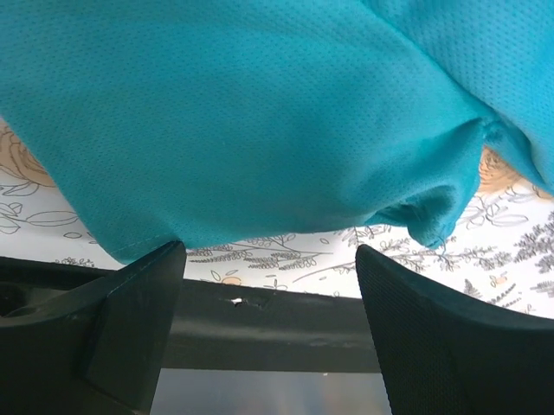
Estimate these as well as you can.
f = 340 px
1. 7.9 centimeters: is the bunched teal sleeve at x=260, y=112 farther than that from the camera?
Yep.
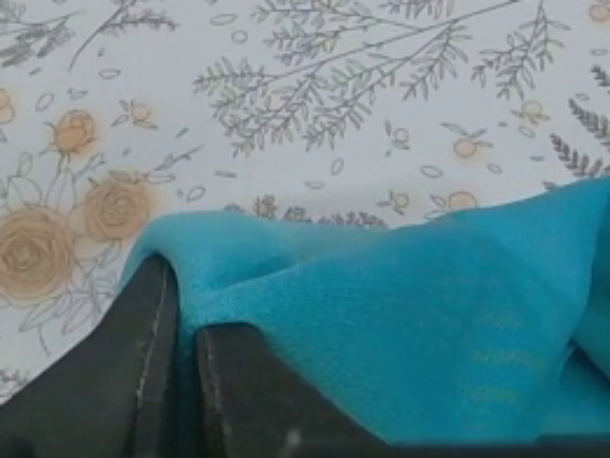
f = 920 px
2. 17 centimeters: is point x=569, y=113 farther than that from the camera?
Yep.
